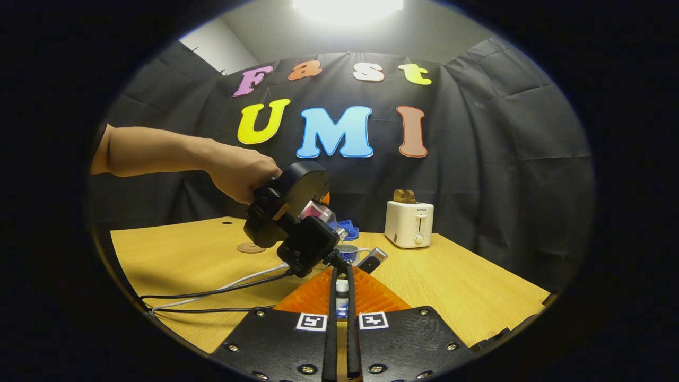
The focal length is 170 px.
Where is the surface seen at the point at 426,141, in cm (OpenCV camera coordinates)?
(42.8, -30.3, 72.3)

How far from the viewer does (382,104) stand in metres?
0.74

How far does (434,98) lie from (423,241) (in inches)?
34.19

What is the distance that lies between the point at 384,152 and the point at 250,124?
733mm

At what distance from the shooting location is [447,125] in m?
0.70

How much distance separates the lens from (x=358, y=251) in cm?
34.5

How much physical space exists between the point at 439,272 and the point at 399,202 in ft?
1.12

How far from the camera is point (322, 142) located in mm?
747

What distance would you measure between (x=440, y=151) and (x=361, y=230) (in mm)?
593

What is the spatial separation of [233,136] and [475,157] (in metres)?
1.32

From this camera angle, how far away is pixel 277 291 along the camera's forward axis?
0.818 ft

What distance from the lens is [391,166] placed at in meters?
0.74

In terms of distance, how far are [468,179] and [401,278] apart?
67.9 cm

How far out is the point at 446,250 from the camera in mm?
454

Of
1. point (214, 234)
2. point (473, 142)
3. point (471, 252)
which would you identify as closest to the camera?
point (471, 252)

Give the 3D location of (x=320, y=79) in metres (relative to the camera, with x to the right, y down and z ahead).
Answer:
(-0.117, -0.773, 0.775)

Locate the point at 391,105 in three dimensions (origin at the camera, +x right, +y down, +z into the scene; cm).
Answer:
(26.2, -52.8, 73.3)

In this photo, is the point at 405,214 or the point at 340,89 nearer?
the point at 405,214

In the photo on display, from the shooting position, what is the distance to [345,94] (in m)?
0.76

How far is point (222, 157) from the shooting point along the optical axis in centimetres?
15.6

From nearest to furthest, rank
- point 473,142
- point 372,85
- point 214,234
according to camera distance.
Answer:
point 214,234 < point 473,142 < point 372,85

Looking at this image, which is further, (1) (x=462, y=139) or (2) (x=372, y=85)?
(2) (x=372, y=85)
